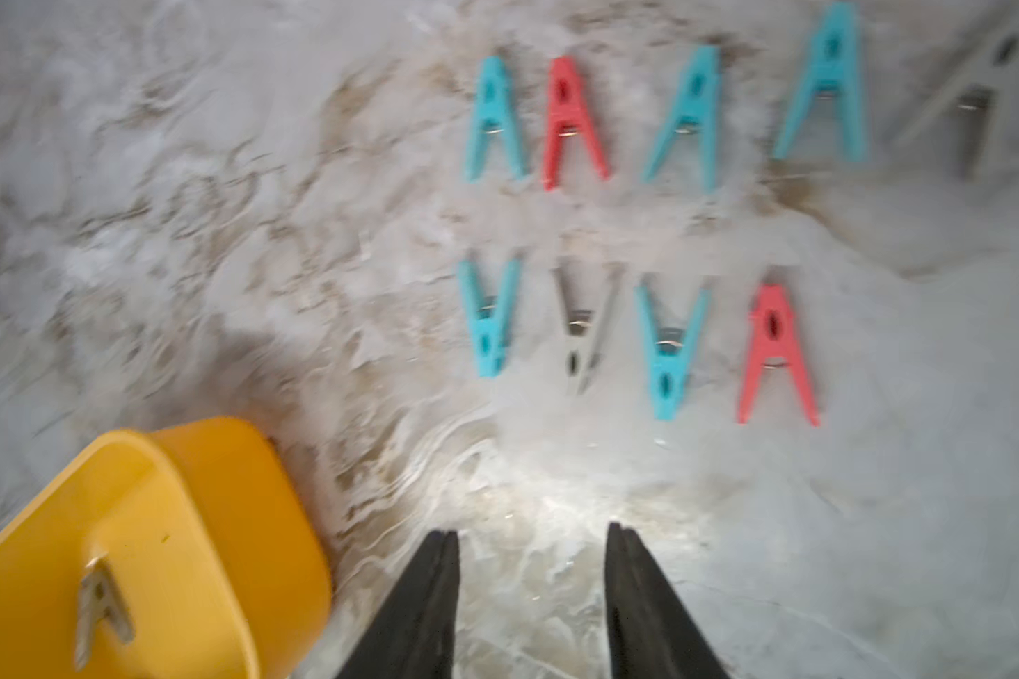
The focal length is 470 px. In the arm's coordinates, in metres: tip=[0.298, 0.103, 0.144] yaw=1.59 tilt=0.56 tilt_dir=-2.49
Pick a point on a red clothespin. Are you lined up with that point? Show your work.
Red clothespin: at (776, 352)
Going straight down, the gripper lands at: (634, 397)
Offset right in the picture ≈ 0.057 m
Offset up in the picture ≈ 0.025 m
Picture right, in the arm's axes = (cos(yaw), sin(yaw)) = (cos(1.59), sin(1.59)) = (-0.019, 1.000)
Picture up, in the arm's axes = (-sin(yaw), cos(yaw)) = (-1.000, -0.019)
Move = offset right · picture right + offset up · picture up = 0.057 · (-0.019, 1.000) + 0.025 · (-1.000, -0.019) = (-0.026, 0.057) m
Goal = tip + move = (0.298, 0.103) + (-0.026, 0.057) = (0.272, 0.160) m
Length of the move = √((-0.026)² + 0.057²) = 0.063 m
Lined up (within 0.02 m)? 0.063 ≥ 0.02, so no
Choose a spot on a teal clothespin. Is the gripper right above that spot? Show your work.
Teal clothespin: at (832, 76)
Going straight down, the gripper lands at: (634, 397)
Offset right in the picture ≈ 0.074 m
Offset up in the picture ≈ 0.125 m
Picture right, in the arm's axes = (cos(yaw), sin(yaw)) = (cos(1.59), sin(1.59)) = (-0.019, 1.000)
Picture up, in the arm's axes = (-sin(yaw), cos(yaw)) = (-1.000, -0.019)
Move = offset right · picture right + offset up · picture up = 0.074 · (-0.019, 1.000) + 0.125 · (-1.000, -0.019) = (-0.126, 0.072) m
Goal = tip + move = (0.298, 0.103) + (-0.126, 0.072) = (0.172, 0.175) m
Length of the move = √((-0.126)² + 0.072²) = 0.145 m
Lined up (within 0.02 m)? 0.145 ≥ 0.02, so no
